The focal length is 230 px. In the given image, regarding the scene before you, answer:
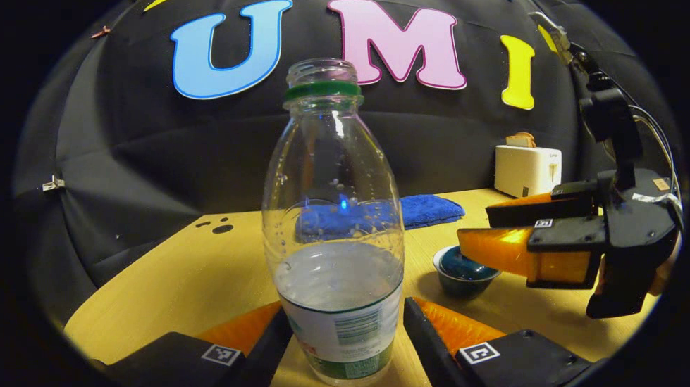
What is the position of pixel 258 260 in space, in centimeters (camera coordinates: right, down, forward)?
(-13.8, 12.1, 32.6)

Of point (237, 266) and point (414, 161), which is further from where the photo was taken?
point (414, 161)

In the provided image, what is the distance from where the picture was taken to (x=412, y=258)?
0.993 feet

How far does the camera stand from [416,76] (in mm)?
442

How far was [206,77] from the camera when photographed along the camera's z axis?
0.370 metres

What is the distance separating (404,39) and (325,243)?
0.558m

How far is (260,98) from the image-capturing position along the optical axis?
421mm

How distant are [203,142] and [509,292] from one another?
0.646 meters

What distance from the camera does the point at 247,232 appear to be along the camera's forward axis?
0.441 m

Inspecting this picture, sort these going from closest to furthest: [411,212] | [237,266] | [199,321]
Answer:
[199,321] < [237,266] < [411,212]

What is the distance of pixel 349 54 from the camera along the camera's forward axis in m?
0.401

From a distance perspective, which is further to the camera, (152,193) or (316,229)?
(152,193)

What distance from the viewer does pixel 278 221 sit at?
0.086m

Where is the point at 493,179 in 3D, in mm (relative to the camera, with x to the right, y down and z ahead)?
(482, -54, 617)

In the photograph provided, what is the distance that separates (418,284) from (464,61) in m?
0.605

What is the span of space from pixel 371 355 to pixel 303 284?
71 mm

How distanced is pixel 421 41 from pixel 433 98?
0.174 meters

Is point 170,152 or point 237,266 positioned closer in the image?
point 237,266

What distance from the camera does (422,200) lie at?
48.4 cm

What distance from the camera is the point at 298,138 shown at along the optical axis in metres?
0.086

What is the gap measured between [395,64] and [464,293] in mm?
507

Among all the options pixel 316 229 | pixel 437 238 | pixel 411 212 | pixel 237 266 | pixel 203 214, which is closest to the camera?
pixel 316 229

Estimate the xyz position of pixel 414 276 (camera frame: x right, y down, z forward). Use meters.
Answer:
(0.089, 0.119, 0.259)
